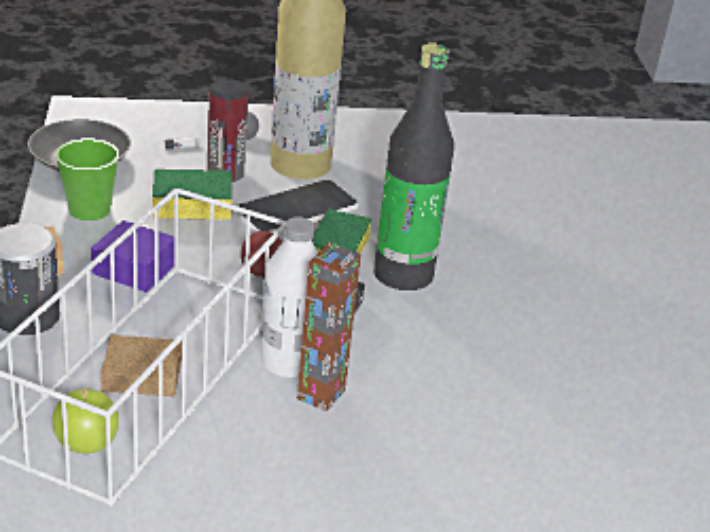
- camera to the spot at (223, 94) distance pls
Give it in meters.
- 1.63 m
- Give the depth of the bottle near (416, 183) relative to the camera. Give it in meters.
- 1.44 m
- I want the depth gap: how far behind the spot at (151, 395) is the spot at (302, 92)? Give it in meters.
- 0.34 m
